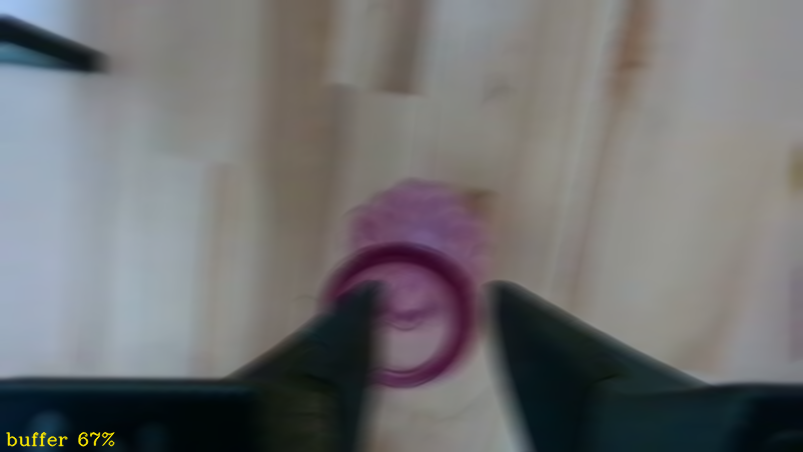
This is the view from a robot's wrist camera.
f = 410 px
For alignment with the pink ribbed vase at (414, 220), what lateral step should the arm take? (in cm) Left 0.5 centimeters
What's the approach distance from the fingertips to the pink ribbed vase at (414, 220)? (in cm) Around 9.8 centimeters
